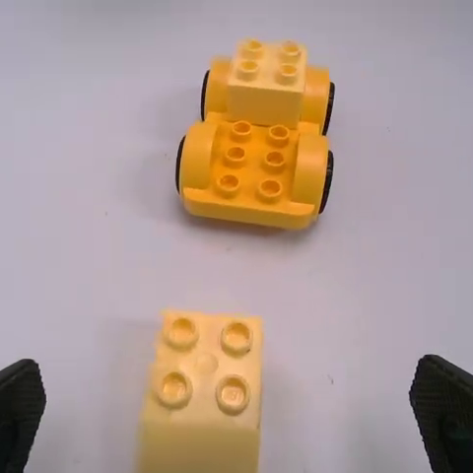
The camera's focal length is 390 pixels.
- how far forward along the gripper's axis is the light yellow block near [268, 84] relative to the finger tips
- ~9.9 cm
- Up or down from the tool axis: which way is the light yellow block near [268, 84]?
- Up
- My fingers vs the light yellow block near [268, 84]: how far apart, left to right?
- Right 1.6 cm
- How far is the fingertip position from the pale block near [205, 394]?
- ~1.1 cm
